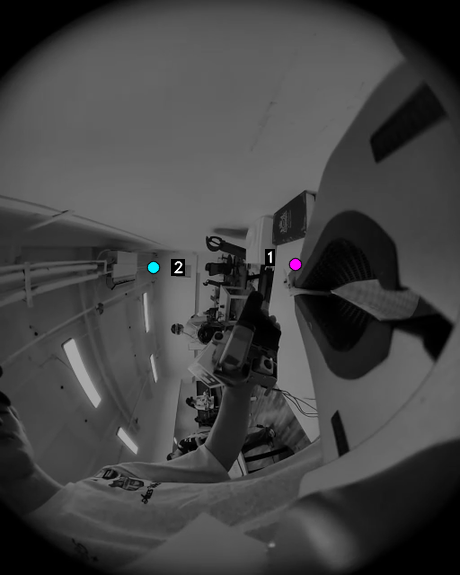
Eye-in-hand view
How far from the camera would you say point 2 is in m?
4.628 m.
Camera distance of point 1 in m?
0.584 m.
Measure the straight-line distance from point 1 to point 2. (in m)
5.146 m.
